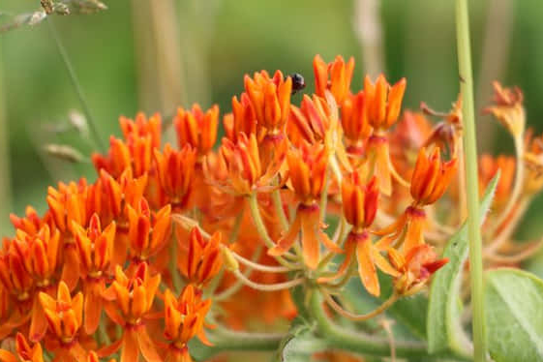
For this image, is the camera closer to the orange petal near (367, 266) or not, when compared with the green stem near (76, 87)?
Yes.
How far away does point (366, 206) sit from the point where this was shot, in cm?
17.9 cm.
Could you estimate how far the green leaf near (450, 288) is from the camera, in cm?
18.8 cm.
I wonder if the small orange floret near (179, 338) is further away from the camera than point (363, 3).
No.
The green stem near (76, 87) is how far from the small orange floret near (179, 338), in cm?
4.4 cm.
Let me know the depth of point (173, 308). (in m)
0.182 m.
